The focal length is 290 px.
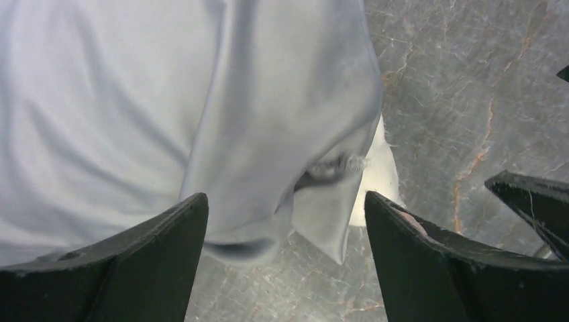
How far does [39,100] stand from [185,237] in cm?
16.0

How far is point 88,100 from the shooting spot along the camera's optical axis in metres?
0.19

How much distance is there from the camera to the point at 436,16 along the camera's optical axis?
1.233ft

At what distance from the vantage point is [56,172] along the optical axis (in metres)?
0.21

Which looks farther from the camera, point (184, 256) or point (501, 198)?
point (501, 198)

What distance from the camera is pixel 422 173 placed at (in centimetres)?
35.2

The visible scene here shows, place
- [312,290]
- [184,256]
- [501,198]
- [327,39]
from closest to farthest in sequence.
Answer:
[184,256], [501,198], [327,39], [312,290]

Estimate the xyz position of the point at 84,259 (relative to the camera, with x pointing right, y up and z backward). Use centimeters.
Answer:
(-4.9, -2.3, -6.8)

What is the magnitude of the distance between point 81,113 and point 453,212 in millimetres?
378

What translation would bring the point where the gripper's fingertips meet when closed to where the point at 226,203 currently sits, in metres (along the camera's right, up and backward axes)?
(-0.034, -0.005, -0.017)

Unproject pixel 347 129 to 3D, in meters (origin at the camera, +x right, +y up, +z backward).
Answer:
(0.038, 0.022, -0.192)

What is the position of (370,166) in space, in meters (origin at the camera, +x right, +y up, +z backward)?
(0.059, -0.004, -0.212)

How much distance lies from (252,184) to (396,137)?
0.25m

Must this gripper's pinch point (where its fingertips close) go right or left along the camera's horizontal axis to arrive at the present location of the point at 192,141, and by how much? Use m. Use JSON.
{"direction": "left", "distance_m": 0.062}

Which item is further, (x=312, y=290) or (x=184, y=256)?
(x=312, y=290)

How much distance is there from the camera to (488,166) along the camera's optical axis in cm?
34.6

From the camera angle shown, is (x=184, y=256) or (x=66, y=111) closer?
(x=184, y=256)

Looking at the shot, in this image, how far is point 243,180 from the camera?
0.558 ft

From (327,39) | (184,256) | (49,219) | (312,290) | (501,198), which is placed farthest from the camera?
(312,290)

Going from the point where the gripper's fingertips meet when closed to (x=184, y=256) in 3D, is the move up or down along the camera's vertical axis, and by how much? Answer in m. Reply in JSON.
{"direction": "down", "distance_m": 0.019}

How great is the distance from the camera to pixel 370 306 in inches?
13.31

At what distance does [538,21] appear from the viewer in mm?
364

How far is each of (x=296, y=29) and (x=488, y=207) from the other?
309mm

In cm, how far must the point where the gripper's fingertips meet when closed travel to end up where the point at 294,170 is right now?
2.5

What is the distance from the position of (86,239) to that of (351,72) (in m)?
0.26

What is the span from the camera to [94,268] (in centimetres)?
6.2

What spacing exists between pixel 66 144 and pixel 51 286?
18.7 centimetres
